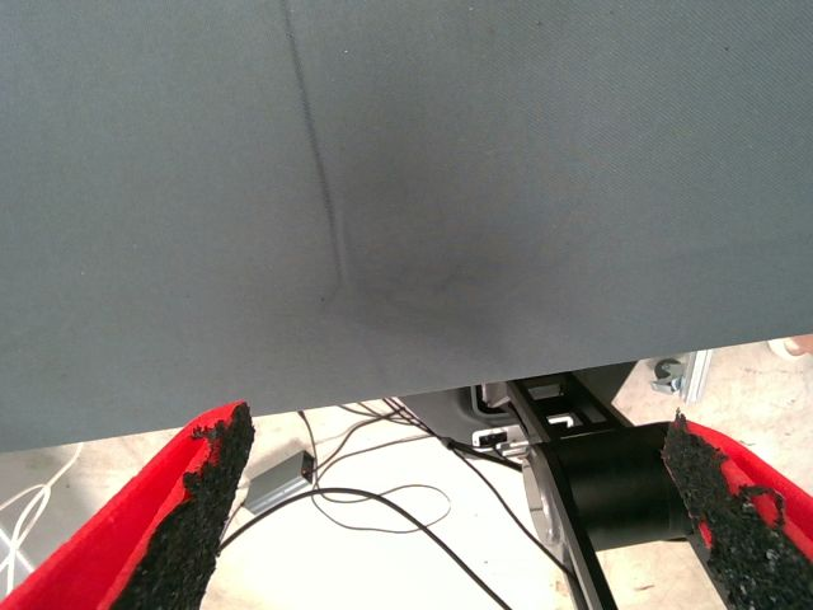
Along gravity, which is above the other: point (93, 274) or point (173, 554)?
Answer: Of point (93, 274) and point (173, 554), point (173, 554) is higher.
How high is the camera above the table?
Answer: The lens's height over the table is 21.2 cm.
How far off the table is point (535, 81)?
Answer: Measured up from the table, point (535, 81) is at 0.0 cm.
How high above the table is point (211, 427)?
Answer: Measured up from the table, point (211, 427) is at 14.6 cm.
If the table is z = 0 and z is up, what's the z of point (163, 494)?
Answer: Relative to the table, the height of point (163, 494) is 16.0 cm.
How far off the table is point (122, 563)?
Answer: Point (122, 563) is 17.0 cm above the table.
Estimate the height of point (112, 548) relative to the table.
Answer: Measured up from the table, point (112, 548) is at 16.8 cm.
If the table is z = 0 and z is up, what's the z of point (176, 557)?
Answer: Measured up from the table, point (176, 557) is at 16.5 cm.
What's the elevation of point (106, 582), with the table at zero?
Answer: Relative to the table, the height of point (106, 582) is 17.2 cm.
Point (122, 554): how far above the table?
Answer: Point (122, 554) is 16.8 cm above the table.
